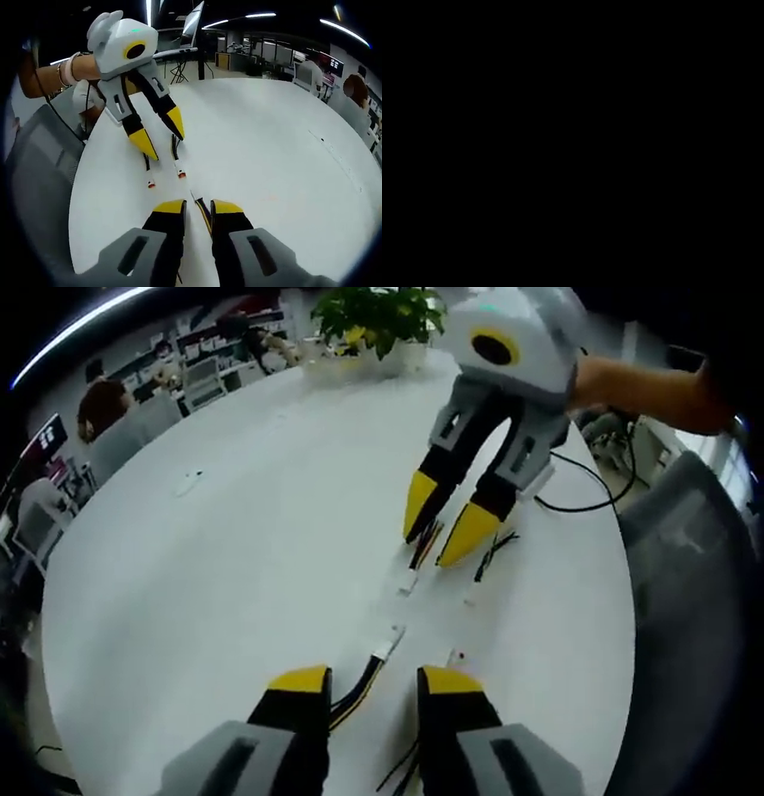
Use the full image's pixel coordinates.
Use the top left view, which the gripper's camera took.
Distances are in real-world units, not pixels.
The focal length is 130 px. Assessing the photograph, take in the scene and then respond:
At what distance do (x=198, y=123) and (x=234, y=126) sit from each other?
0.07 m

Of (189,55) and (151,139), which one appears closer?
(151,139)

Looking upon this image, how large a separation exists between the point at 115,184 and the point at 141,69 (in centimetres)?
17.3

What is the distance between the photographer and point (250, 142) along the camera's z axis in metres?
0.21

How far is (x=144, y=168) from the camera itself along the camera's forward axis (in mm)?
181

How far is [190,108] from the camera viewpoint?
0.31m

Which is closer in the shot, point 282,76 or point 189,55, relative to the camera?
point 189,55

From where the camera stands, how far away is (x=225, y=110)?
30.2cm

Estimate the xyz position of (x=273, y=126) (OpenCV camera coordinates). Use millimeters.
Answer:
(179, -41, 249)

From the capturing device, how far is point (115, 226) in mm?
111

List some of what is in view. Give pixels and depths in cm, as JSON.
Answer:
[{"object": "thin lead", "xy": [203, 212], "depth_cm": 12.9}]

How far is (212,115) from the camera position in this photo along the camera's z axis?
0.930ft

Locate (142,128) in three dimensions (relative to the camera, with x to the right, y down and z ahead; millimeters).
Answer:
(-66, -20, 145)

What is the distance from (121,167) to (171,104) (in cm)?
13.2

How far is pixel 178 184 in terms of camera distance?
161mm

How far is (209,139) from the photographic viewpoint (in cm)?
22.3

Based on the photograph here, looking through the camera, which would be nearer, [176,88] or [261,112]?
[261,112]

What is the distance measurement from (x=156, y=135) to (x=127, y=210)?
0.15m
